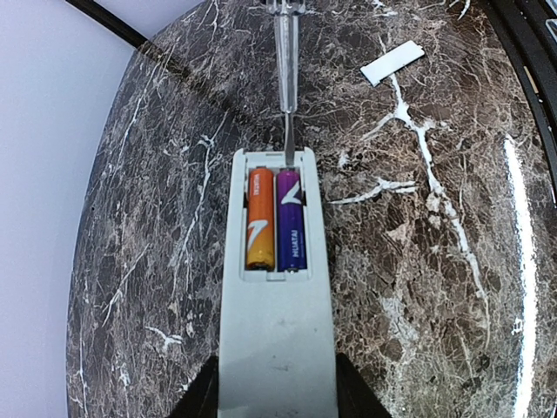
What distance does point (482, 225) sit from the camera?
0.564 ft

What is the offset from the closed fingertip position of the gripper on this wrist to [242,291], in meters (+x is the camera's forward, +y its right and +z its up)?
(0.001, -0.012, 0.028)

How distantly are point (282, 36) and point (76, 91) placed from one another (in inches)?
27.20

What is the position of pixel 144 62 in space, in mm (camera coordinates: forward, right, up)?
(577, -288, 334)

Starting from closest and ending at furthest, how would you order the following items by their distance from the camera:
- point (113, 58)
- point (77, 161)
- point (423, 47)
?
point (423, 47), point (77, 161), point (113, 58)

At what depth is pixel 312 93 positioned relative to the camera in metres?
0.285

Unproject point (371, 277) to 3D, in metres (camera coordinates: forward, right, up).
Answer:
(0.208, 0.073, -0.049)

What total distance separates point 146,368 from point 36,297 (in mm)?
341

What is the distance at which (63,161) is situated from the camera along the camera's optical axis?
53.1cm

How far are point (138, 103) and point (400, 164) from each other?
19.43 inches

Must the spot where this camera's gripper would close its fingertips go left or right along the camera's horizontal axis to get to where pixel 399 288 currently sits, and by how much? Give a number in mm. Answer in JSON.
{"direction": "right", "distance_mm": 88}

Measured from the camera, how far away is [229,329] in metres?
0.086

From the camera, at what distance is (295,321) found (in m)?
0.086

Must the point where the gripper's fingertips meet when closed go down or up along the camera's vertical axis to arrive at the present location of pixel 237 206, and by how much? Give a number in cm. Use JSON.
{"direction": "up", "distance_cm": 5.5}

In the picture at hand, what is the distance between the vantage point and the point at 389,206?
0.214 m

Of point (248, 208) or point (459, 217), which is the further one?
point (459, 217)

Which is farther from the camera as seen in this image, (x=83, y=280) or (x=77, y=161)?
(x=77, y=161)

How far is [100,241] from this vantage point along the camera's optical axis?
445 millimetres

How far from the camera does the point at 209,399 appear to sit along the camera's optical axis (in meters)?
0.070

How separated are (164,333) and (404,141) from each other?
31.4 centimetres

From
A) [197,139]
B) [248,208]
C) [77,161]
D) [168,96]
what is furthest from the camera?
[77,161]

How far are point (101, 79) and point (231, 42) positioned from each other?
1.422 feet

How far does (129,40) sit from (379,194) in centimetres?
80.8

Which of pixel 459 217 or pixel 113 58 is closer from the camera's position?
pixel 459 217

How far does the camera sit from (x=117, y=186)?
460 millimetres

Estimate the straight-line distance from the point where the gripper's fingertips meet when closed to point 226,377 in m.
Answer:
0.022

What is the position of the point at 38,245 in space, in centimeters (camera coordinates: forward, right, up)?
(46.9, -46.5, -7.0)
